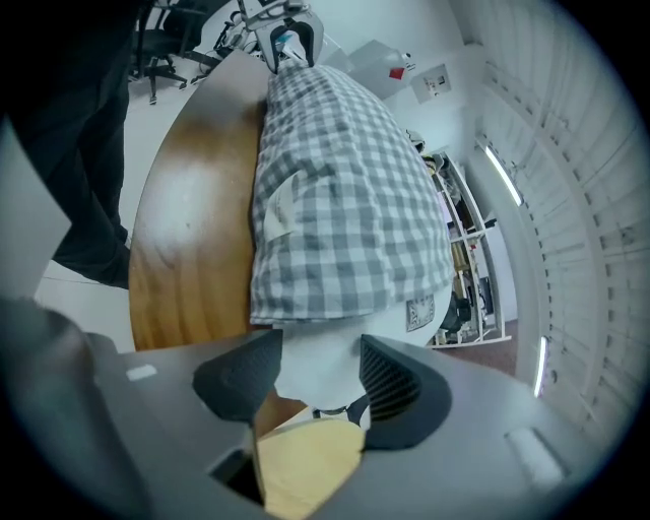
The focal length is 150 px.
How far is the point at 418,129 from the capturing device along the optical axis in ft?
5.844

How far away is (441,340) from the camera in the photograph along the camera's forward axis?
199.2 centimetres

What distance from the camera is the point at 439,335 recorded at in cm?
200.8

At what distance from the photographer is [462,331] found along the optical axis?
6.152 feet

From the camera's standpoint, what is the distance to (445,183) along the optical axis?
2319 mm

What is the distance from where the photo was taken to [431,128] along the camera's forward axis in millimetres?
1739

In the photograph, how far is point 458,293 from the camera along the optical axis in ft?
6.477
